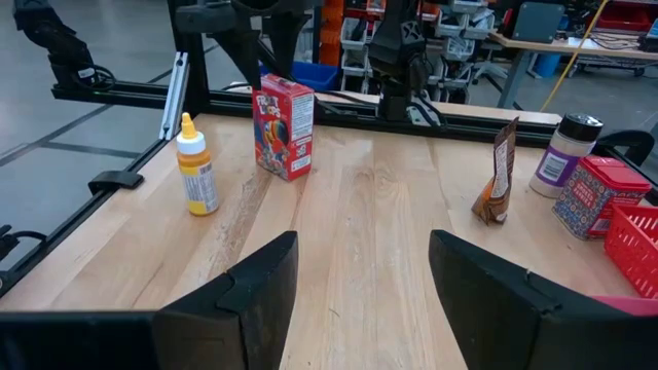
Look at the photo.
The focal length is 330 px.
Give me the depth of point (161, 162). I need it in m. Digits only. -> 0.475
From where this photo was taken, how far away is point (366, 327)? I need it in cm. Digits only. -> 28.5
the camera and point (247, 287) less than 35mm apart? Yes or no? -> No
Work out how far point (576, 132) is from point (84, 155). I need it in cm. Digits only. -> 240.2
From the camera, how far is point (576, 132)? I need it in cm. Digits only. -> 41.6
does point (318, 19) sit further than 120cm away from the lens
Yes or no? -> Yes
